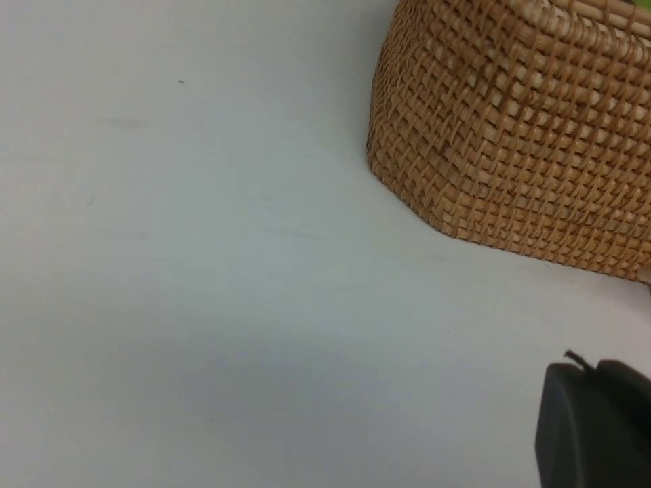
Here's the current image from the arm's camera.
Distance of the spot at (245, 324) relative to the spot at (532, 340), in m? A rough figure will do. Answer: About 0.13 meters apart.
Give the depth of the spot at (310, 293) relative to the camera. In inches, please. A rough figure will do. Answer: Roughly 10 inches.
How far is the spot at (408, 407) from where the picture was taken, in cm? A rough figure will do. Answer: Around 23 centimeters.
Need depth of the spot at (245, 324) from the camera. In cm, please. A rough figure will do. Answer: Maybe 24 centimeters.
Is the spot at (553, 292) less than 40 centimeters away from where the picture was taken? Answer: Yep
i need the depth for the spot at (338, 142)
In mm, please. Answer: Estimated at 335 millimeters.
